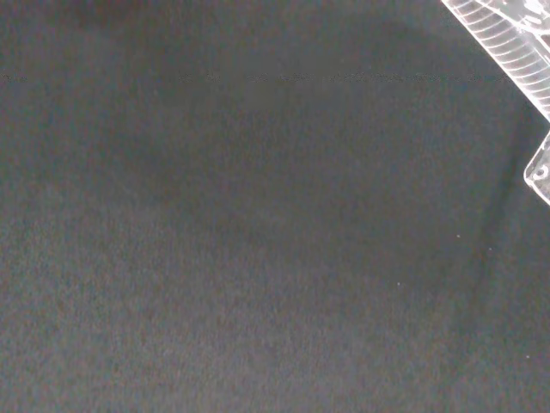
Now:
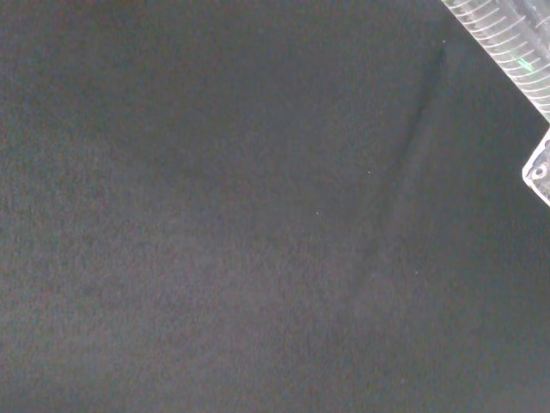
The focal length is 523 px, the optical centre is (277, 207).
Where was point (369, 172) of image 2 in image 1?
[457, 237]
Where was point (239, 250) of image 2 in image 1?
[309, 327]
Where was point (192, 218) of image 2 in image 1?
[256, 291]
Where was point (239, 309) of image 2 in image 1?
[312, 397]
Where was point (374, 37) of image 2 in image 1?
[451, 88]
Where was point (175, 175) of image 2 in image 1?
[238, 243]
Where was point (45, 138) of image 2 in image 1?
[108, 210]
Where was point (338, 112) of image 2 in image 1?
[415, 170]
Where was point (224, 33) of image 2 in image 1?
[286, 96]
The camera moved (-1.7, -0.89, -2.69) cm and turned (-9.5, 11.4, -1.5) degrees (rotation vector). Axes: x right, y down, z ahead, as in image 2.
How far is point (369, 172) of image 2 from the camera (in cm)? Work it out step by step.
Match in image 1: (457, 237)
Lens distortion: small
Without the rotation = (457, 237) rotated by (9.5, -11.4, 1.5) degrees = (347, 154)
Parallax in x = 347 - 369 = -22 px
Pixels from centre = 347 - 277 = 70 px
Depth = (focal length * move right - pixels from centre * move ahead) / parallax = (523 * (-1.7) - 70 * (-2.69)) / (-22) = (-889.1 - (-188.3)) / (-22) = -700.8 / (-22) = 31.9 cm
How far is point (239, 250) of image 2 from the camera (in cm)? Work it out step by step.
Match in image 1: (309, 327)
Lens distortion: small
Without the rotation = (309, 327) rotated by (9.5, -11.4, 1.5) degrees = (203, 238)
Parallax in x = 203 - 239 = -36 px
Pixels from centre = 203 - 277 = -74 px
Depth = (focal length * move right - pixels from centre * move ahead) / parallax = (523 * (-1.7) - (-74) * (-2.69)) / (-36) = (-889.1 - 199.06) / (-36) = -1088.16 / (-36) = 30.2 cm
